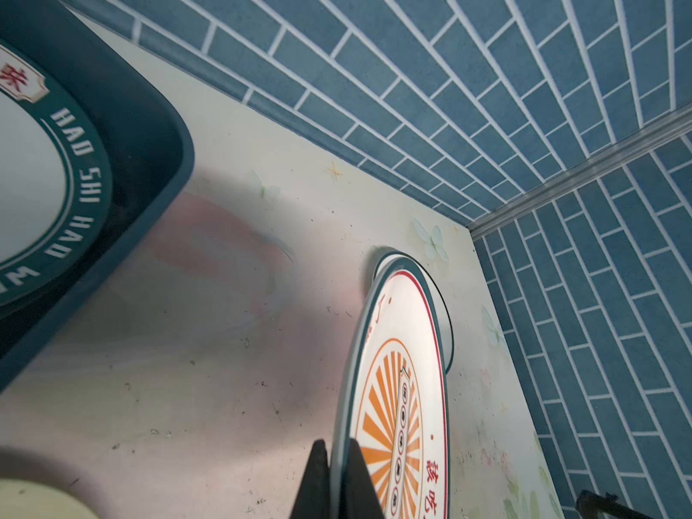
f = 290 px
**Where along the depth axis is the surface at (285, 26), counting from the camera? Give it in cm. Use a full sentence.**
The distance between the lens and the surface at (285, 26) is 34.1 centimetres.

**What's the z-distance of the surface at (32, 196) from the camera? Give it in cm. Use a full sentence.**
The distance from the camera to the surface at (32, 196) is 16.6 centimetres.

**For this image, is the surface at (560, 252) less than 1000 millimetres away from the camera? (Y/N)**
Y

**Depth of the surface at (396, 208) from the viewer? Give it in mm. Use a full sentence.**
Looking through the camera, the surface at (396, 208) is about 544 millimetres away.

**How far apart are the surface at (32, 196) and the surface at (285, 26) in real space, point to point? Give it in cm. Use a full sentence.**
The surface at (285, 26) lies at a distance from the surface at (32, 196) of about 29.4 centimetres.

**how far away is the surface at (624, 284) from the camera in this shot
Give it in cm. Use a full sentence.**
The surface at (624, 284) appears at a camera distance of 59.4 centimetres.

